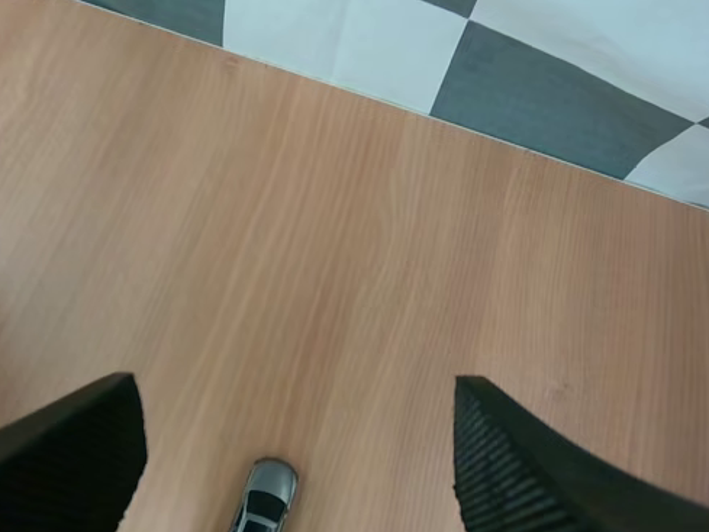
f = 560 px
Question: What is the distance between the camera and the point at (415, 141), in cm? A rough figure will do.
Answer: 40 cm.

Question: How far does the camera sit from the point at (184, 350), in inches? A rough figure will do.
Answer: 13 in.

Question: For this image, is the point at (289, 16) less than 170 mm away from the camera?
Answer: Nope.

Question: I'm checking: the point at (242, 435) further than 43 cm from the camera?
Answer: Nope.

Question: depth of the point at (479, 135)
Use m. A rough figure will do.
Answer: 0.41 m.

